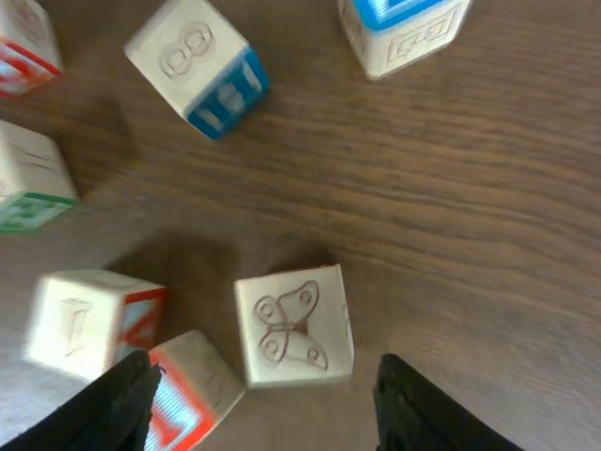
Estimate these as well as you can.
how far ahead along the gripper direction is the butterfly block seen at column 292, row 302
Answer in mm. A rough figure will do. 24 mm
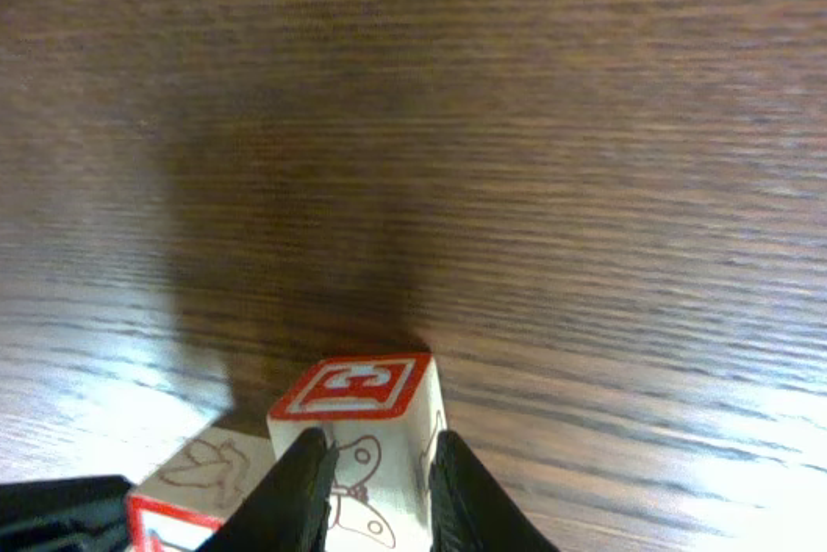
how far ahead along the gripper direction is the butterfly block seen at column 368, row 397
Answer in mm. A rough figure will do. 11 mm
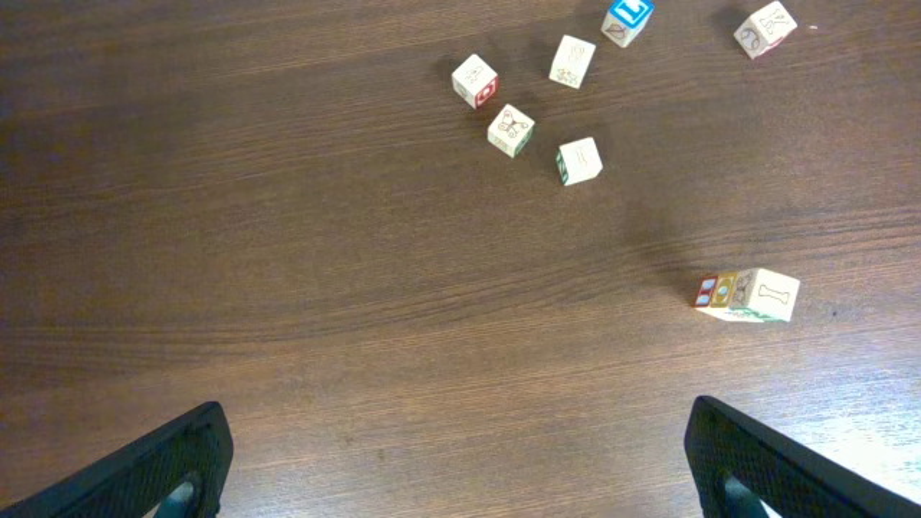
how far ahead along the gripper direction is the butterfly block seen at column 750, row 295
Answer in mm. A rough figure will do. 211 mm
